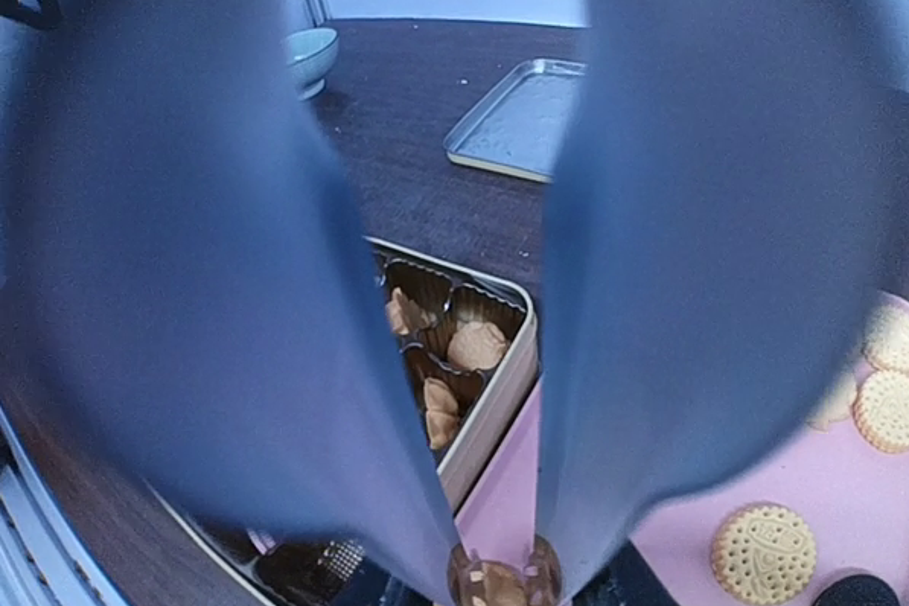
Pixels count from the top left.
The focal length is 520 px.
(1) Estimate the distance between the fingertips and the round tan cookie at column 763, row 556.
Solution: 6.4 inches
(2) how far the pink tray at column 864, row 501 from gripper fingers
Solution: 8.5 inches
